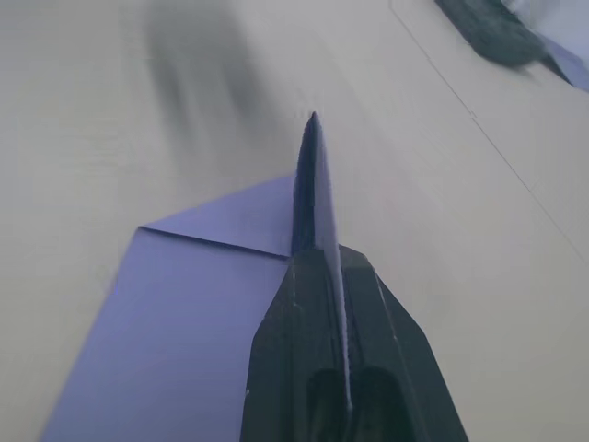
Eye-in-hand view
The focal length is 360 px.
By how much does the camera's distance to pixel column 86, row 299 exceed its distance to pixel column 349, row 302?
About 0.061 meters

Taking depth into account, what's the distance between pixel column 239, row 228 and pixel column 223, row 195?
About 0.026 meters

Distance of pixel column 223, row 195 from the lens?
About 0.177 meters

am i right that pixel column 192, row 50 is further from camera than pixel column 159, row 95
Yep

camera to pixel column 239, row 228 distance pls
About 0.159 meters

